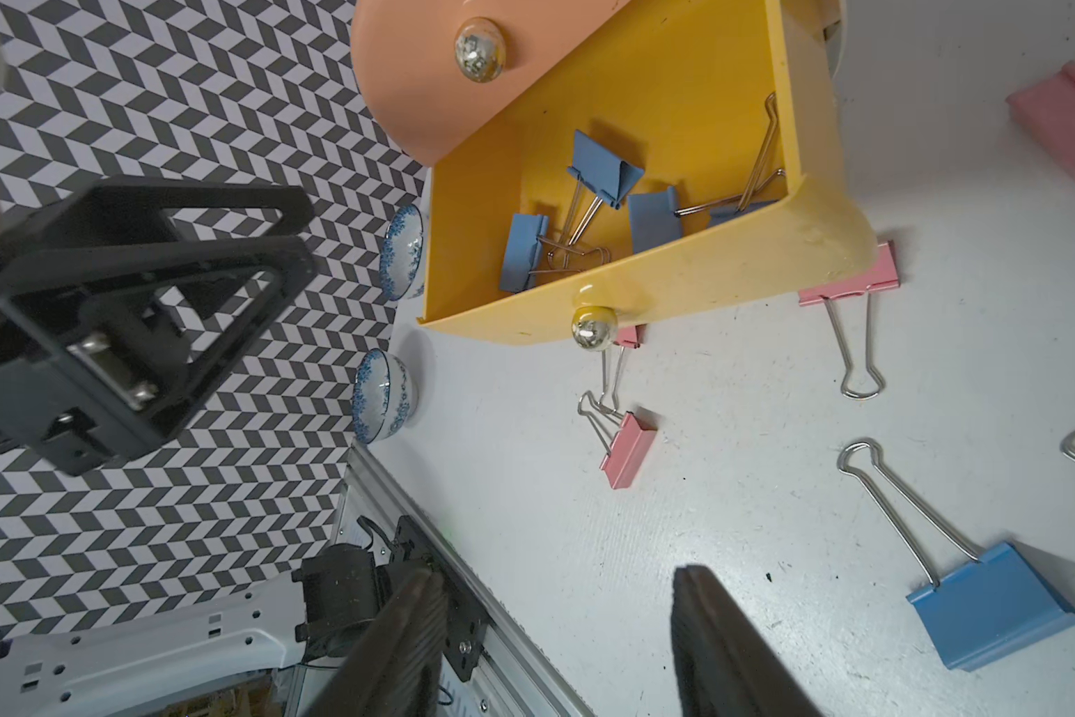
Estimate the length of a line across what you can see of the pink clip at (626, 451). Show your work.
Real size ≈ 4.7 cm
Edge pixels: (610, 484), (641, 424)
Size in the image = √((641 - 610)² + (484 - 424)²) = 68 px
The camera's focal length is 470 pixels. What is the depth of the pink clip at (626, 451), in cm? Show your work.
Distance = focal length × real size / size in the image = 470 × 4.7 / 68 = 32.5 cm
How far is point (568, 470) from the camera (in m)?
0.388
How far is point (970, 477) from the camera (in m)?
0.217
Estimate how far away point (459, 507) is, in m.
0.484
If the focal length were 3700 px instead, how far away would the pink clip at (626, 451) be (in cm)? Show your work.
Distance = focal length × real size / size in the image = 3700 × 4.7 / 68 = 255.7 cm
